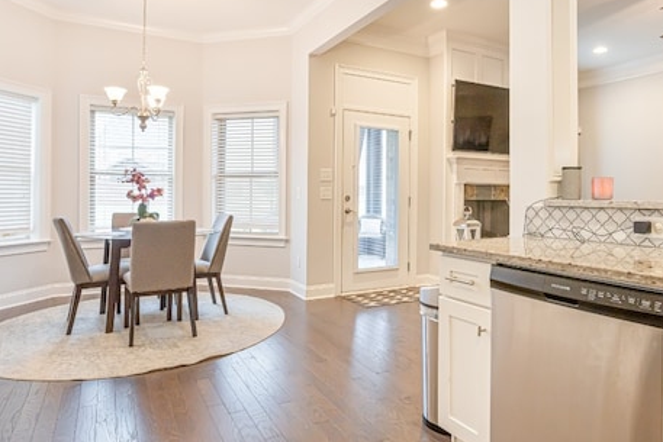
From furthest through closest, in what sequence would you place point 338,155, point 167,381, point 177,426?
point 338,155, point 167,381, point 177,426

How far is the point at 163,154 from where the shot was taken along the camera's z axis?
539 centimetres

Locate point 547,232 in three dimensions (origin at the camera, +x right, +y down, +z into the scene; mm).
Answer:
(1043, 54, 2047)

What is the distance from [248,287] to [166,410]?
2.95 metres

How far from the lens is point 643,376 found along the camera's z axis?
119 cm

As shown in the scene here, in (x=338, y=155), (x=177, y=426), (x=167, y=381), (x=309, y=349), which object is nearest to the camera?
(x=177, y=426)

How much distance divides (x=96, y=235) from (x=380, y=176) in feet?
9.73

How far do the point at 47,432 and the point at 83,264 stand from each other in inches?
65.1

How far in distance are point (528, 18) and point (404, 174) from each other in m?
3.17

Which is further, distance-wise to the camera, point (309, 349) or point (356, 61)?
point (356, 61)

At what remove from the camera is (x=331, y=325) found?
3.89 meters

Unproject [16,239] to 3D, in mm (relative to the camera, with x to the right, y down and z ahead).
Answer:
(-3161, 175, 4659)

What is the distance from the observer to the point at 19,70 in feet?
14.8

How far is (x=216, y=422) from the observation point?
7.53ft

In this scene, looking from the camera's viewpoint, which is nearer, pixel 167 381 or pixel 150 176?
pixel 167 381

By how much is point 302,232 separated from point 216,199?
4.28ft

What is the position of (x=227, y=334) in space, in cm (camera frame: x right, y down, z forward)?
(-82, 90, 363)

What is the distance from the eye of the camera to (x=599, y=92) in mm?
6488

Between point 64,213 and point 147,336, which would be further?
point 64,213

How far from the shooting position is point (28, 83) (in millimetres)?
4591

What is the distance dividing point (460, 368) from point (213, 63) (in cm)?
480

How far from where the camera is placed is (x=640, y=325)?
1.18m

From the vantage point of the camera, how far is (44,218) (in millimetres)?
4840
